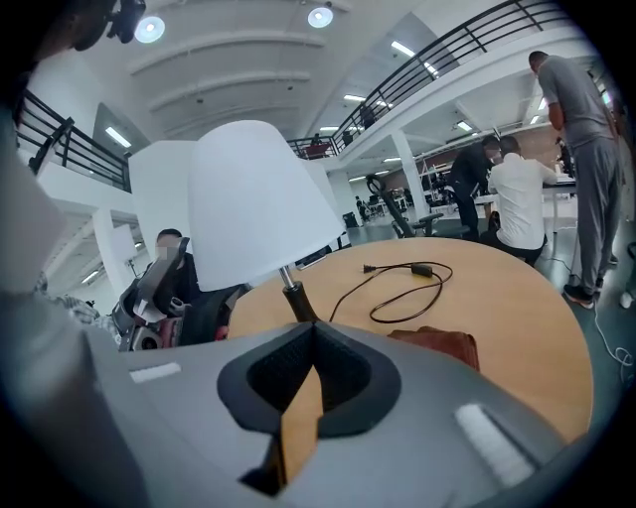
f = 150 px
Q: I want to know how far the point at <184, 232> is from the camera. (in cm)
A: 191.4 cm from the camera.
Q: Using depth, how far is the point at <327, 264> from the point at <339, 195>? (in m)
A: The distance is about 4.763 m.
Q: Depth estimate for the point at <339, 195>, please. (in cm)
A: Somewhere near 497.4 cm.
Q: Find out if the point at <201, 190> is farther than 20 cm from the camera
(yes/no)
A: No.
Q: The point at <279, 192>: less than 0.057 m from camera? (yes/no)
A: No.
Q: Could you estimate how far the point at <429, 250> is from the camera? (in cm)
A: Maybe 42.4 cm.
